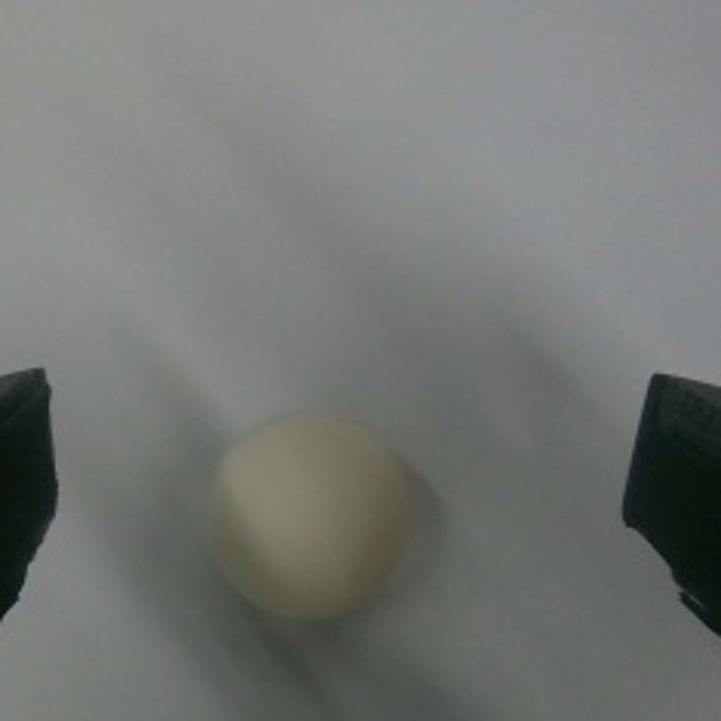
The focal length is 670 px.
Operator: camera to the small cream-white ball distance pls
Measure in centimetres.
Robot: About 12.2 cm.
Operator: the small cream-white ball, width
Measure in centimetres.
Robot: About 3.9 cm.
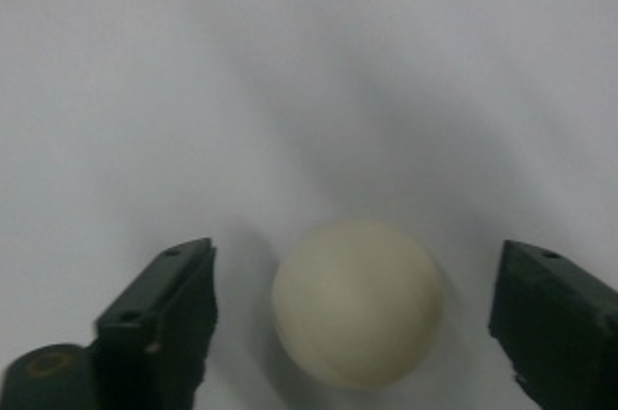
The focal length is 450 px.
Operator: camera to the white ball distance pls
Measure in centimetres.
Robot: About 9.6 cm.
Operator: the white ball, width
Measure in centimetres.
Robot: About 4.0 cm.
